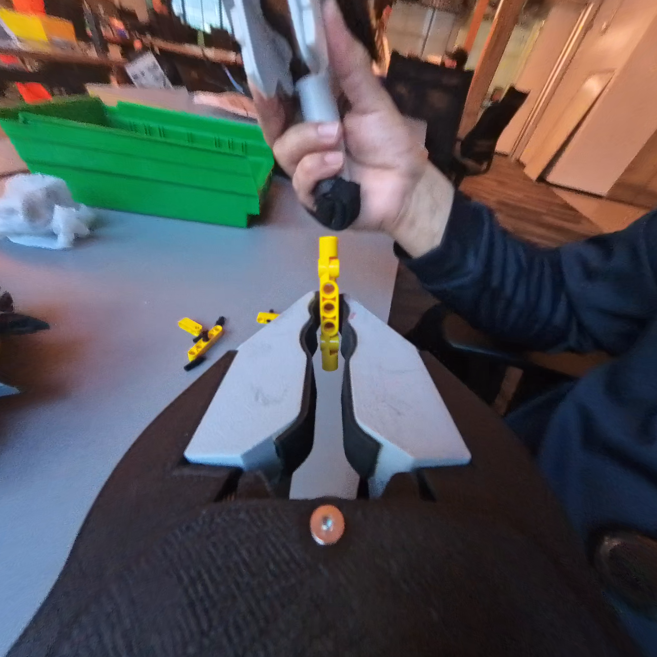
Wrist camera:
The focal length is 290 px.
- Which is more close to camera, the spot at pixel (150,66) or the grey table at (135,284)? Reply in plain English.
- The grey table at (135,284), by the look of it.
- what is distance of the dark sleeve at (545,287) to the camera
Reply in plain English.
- Its depth is about 292 mm.
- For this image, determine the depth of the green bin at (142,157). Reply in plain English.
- Its depth is about 353 mm.
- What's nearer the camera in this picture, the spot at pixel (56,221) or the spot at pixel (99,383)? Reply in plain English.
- Closer: the spot at pixel (99,383)
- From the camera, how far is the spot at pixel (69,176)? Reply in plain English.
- It's 370 mm away.
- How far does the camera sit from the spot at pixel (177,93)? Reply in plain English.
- About 783 mm.
